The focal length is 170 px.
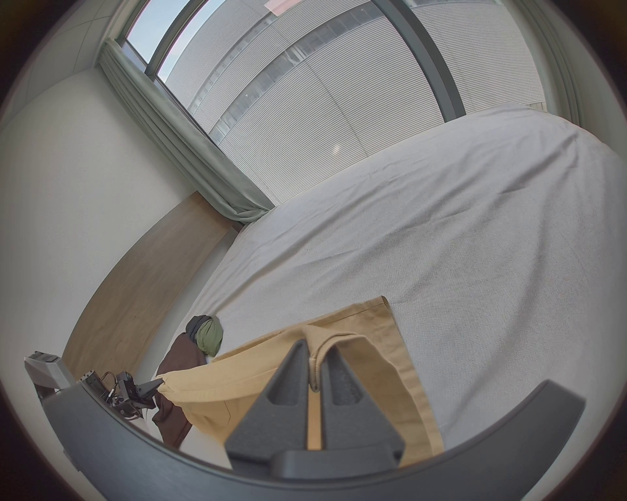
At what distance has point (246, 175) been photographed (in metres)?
1.08

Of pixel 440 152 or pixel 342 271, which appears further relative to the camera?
pixel 440 152

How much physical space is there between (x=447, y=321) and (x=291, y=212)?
796 mm

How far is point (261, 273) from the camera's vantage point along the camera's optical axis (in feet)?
1.79

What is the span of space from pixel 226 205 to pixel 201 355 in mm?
994

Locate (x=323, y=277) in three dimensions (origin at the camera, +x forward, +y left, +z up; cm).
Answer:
(36.1, -2.3, -5.8)

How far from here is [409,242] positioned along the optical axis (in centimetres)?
28.3

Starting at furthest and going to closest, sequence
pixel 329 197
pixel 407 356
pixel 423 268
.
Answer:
pixel 329 197 → pixel 423 268 → pixel 407 356

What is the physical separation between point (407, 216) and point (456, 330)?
0.25 m

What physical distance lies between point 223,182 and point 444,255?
1.26 metres

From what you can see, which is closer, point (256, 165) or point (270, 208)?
point (256, 165)

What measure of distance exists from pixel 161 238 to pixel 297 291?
1.00 meters

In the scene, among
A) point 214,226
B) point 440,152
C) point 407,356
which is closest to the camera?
point 407,356

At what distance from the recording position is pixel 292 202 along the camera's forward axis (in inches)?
39.45

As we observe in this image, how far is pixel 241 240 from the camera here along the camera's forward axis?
105.5 cm

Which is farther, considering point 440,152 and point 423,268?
point 440,152

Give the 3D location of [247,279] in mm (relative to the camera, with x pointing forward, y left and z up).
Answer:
(564, 229, -100)

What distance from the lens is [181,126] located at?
30.27 inches

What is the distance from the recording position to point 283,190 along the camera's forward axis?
46.18 inches

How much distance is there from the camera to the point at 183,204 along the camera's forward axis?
979 mm

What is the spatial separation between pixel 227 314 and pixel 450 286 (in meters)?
0.59

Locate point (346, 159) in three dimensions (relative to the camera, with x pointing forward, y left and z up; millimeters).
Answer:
(960, -207, 564)

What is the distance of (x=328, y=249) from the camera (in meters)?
0.42
